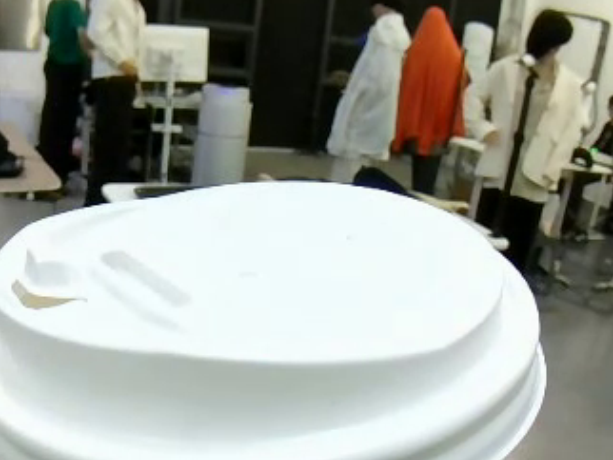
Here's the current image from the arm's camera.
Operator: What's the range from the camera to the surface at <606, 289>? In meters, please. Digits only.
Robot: 4.86
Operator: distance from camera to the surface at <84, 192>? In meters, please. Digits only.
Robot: 4.69
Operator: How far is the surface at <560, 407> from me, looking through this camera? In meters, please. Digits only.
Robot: 3.06
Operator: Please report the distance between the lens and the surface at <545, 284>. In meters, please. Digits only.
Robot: 4.73
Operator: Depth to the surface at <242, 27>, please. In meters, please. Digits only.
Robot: 6.93
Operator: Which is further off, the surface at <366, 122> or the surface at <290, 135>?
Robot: surface at <290, 135>
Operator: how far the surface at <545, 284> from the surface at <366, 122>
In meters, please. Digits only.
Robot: 1.93
